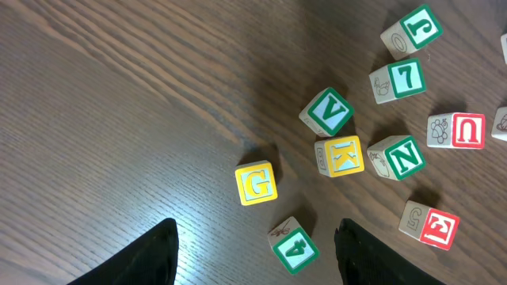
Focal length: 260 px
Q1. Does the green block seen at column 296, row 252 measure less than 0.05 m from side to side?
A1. Yes

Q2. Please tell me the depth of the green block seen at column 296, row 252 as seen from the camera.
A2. 0.21 m

